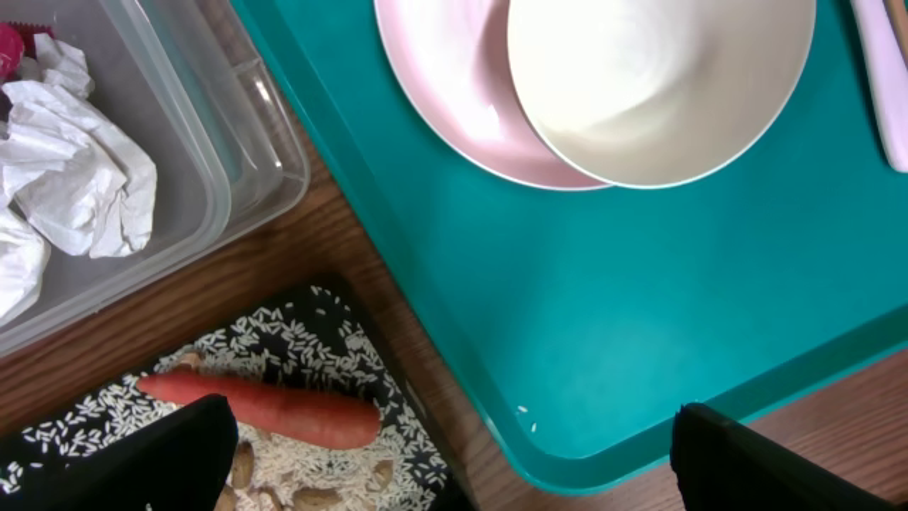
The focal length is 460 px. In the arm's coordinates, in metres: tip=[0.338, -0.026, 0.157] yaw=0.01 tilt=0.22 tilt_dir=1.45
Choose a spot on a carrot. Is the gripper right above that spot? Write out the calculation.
Carrot: at (332, 420)
Where the gripper would land: (445, 248)
Gap right in the image ≈ -0.060 m
Gap up in the image ≈ -0.087 m
Image right, in the arm's axes = (cos(yaw), sin(yaw)) = (cos(0.01), sin(0.01)) = (1.000, 0.010)
Image up, in the arm's axes = (-sin(yaw), cos(yaw)) = (-0.010, 1.000)
Move = gap right × image right + gap up × image up = -0.060 × (1.000, 0.010) + (-0.087) × (-0.010, 1.000) = (-0.059, -0.088) m
Target = tip + move = (0.338, -0.026) + (-0.059, -0.088) = (0.279, -0.114) m
Length of the move = √((-0.059)² + (-0.088)²) = 0.106 m
Lined up (within 0.02 m)? 0.106 ≥ 0.02, so no
